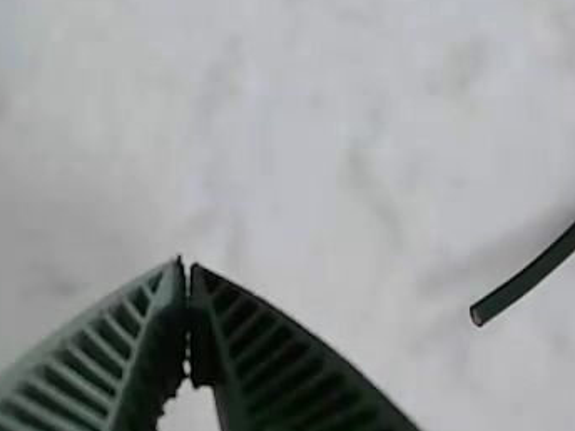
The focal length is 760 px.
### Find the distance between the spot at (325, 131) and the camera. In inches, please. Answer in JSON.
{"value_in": 6.7}

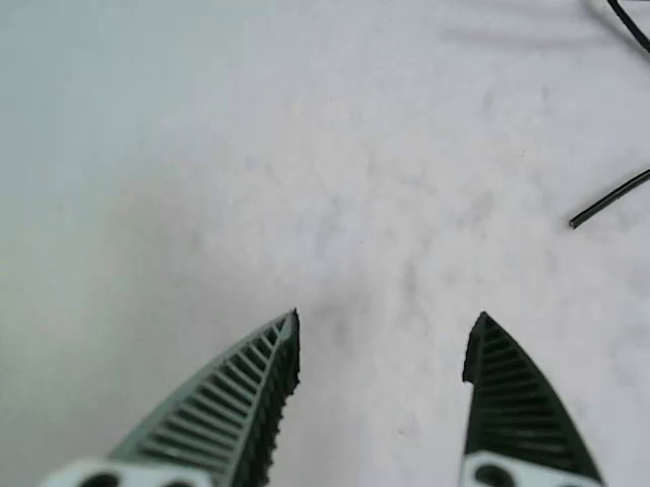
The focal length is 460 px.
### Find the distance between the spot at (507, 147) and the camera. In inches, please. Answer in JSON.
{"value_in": 6.7}

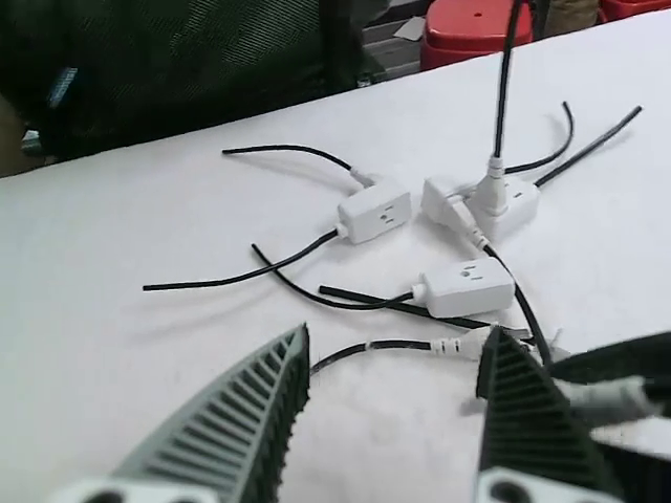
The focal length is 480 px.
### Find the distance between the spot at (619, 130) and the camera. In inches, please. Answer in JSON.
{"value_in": 12.7}

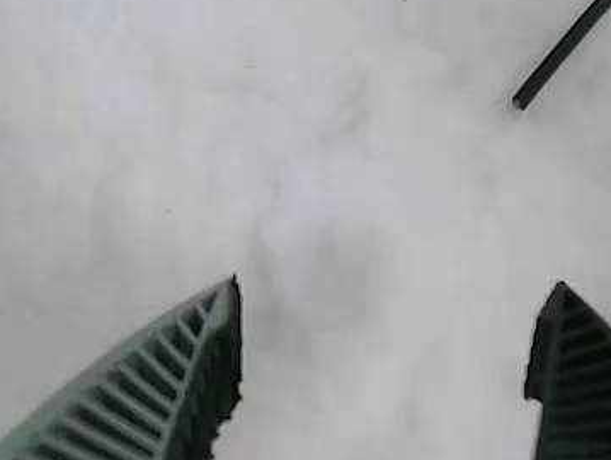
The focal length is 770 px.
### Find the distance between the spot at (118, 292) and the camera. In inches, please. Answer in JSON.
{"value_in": 6.4}

